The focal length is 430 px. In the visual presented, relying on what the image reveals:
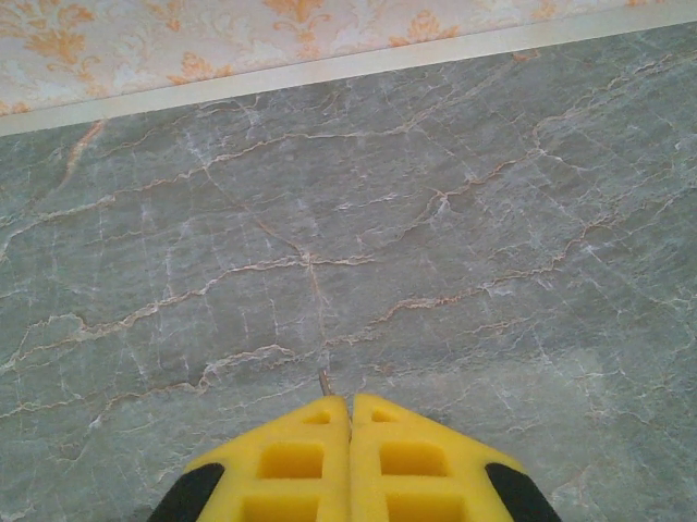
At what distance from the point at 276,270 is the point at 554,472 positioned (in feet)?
0.445

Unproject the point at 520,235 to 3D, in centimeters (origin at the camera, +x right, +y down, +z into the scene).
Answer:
(7.3, -1.0, 18.6)

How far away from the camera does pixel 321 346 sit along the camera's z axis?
17.8 centimetres

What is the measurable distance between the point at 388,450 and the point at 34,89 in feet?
1.050

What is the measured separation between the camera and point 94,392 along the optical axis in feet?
0.599

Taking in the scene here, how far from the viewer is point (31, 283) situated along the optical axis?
0.209 m

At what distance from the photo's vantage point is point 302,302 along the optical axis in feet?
0.613

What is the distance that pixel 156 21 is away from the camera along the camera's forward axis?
9.34 inches

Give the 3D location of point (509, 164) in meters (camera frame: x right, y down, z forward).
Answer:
(0.074, -0.044, 0.201)

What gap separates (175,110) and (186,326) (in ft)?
0.427

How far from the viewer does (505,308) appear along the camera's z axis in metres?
0.174

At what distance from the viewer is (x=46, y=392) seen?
0.608ft

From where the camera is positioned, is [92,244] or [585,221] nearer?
[585,221]

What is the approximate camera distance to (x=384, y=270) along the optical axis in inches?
7.40

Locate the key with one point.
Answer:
(323, 382)

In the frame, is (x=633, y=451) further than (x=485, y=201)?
No

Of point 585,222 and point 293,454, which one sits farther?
point 585,222

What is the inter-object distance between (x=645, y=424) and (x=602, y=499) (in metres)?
0.031
